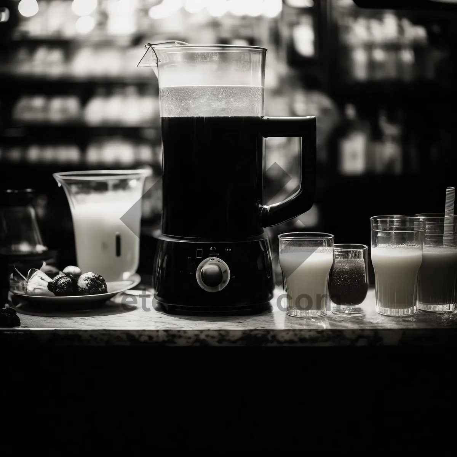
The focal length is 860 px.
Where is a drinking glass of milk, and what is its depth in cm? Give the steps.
Pixel: (105, 219)
Endpoints: (99, 171), (114, 280)
Apparent span = √((114 − 99)² + (280 − 171)²) = 110 px
Actual span ≈ 16.8 cm
Distance = focal length × actual span / apparent span = 860 × 16.8 / 110 = 131.3 cm
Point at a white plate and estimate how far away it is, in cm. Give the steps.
Pixel: (87, 299)
Endpoints: (14, 294), (139, 283)
Apparent span = √((139 − 14)² + (294 − 283)²) = 125 px
Actual span ≈ 17.5 cm
Distance = focal length × actual span / apparent span = 860 × 17.5 / 125 = 120.4 cm
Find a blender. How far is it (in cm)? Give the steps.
Pixel: (218, 176)
Endpoints: (216, 45), (220, 310)
Apparent span = √((220 − 216)² + (310 − 45)²) = 265 px
Actual span ≈ 36.1 cm
Distance = focal length × actual span / apparent span = 860 × 36.1 / 265 = 117.2 cm
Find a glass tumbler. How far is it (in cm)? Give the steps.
Pixel: (396, 262)
Endpoints: (396, 315), (397, 215)
Apparent span = √((397 − 396)² + (315 − 215)²) = 100 px
Actual span ≈ 13.7 cm
Distance = focal length × actual span / apparent span = 860 × 13.7 / 100 = 117.8 cm
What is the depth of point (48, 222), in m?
1.593
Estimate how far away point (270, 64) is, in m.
1.698
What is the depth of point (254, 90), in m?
1.185
